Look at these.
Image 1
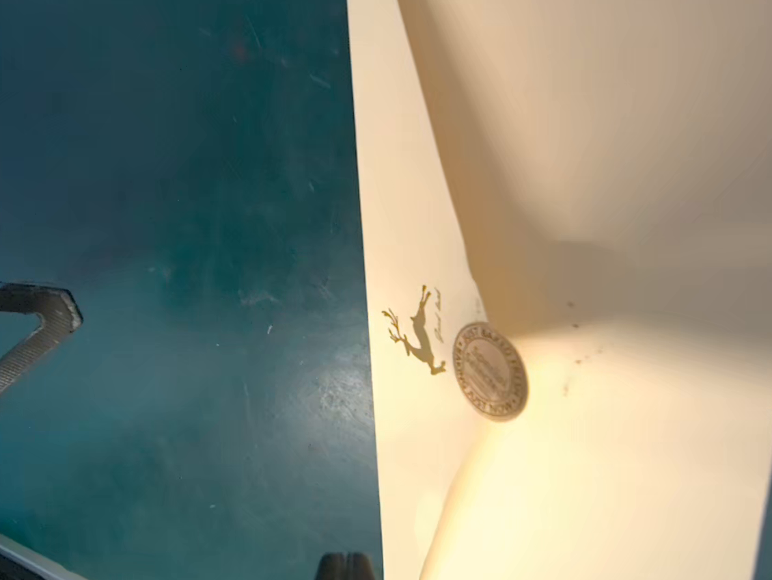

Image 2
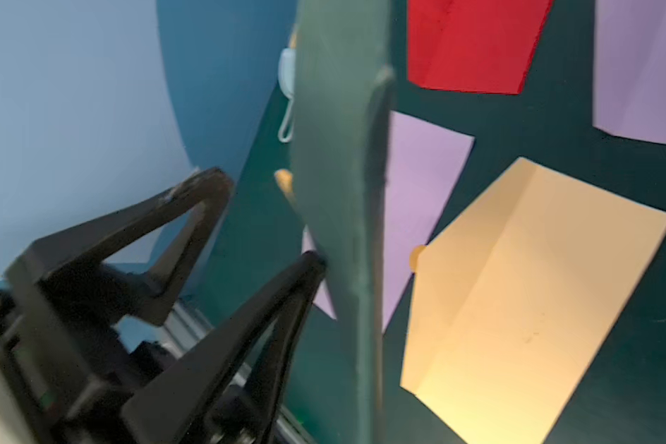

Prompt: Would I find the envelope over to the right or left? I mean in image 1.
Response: Right.

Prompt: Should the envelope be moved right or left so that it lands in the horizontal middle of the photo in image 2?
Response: Left.

